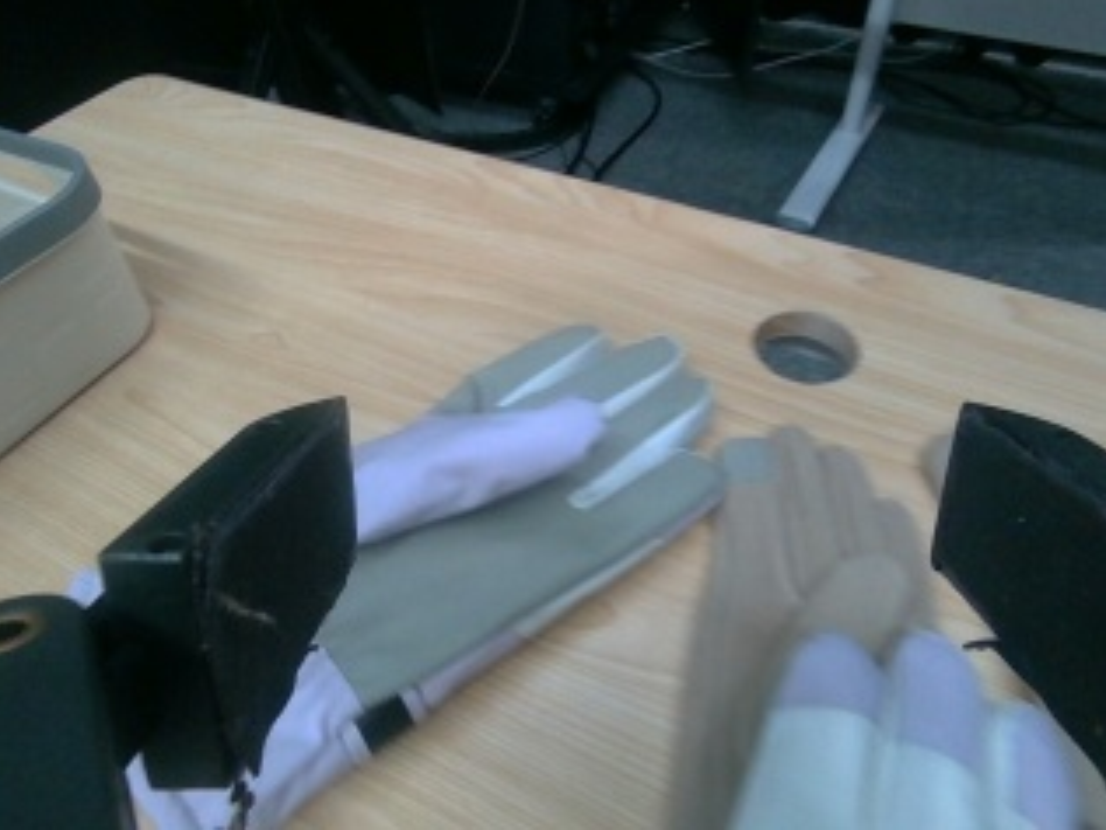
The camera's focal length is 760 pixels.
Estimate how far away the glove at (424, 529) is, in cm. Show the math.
Real size ≈ 9.2 cm
Edge pixels: (363, 445), (511, 649)
Apparent size = sqrt((511 - 363)^2 + (649 - 445)^2) = 252 px
Depth = focal length * real size / apparent size = 760 * 9.2 / 252 = 27.7 cm
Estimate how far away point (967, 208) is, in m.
1.43
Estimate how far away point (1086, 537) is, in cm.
7.0
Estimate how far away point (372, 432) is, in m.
0.34
